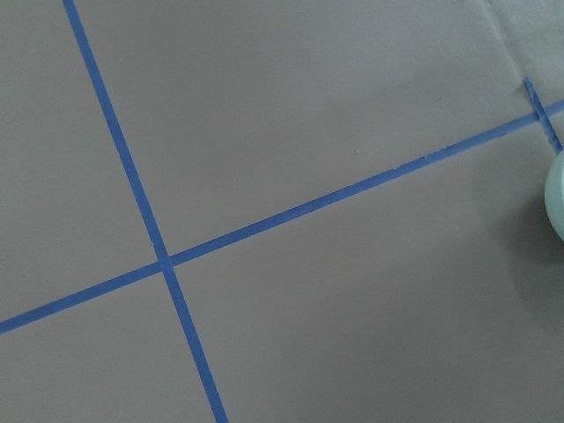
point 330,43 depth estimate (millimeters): 415
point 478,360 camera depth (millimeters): 379
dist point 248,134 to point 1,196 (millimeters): 233
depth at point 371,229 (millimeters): 391
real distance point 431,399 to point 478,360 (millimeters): 58
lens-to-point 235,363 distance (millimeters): 365
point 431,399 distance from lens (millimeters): 372
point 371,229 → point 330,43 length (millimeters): 192
